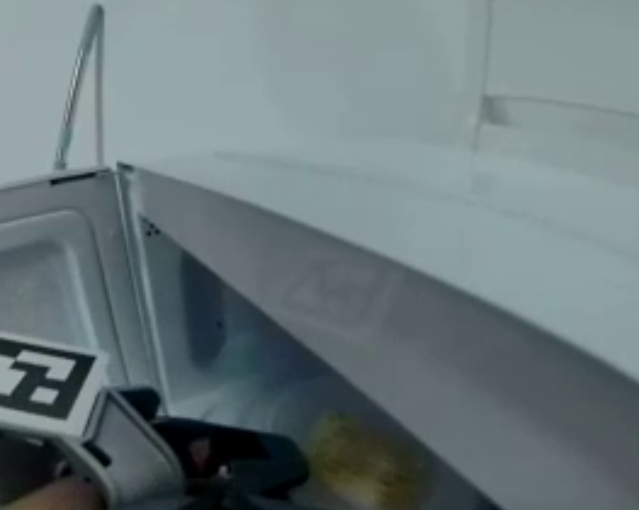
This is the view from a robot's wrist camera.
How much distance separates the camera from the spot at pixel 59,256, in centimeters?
Roughly 18.6 cm.
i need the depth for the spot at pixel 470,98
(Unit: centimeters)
Looks like 36.2 cm.
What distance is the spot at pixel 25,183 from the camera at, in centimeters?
Roughly 16.2 cm from the viewpoint.
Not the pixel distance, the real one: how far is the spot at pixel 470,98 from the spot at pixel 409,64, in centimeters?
roughly 12.2 cm
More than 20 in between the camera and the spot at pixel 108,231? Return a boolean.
False
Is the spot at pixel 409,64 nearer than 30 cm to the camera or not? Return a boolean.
False
